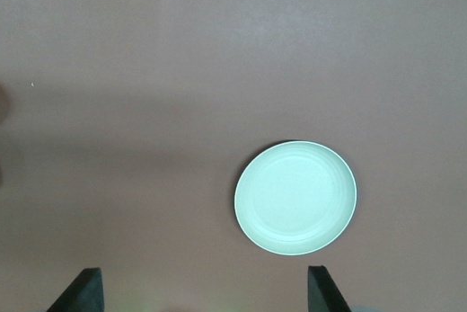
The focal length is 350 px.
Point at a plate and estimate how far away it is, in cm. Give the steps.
Pixel: (295, 194)
Endpoints: (234, 198), (356, 198)
Apparent span = 356 − 234 = 122 px
Physical span ≈ 22.4 cm
Distance from the camera = focal length × physical span / apparent span = 350 × 22.4 / 122 = 64.3 cm
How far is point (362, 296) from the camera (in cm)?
71.7
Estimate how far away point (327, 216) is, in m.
0.659
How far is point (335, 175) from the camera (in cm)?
64.1
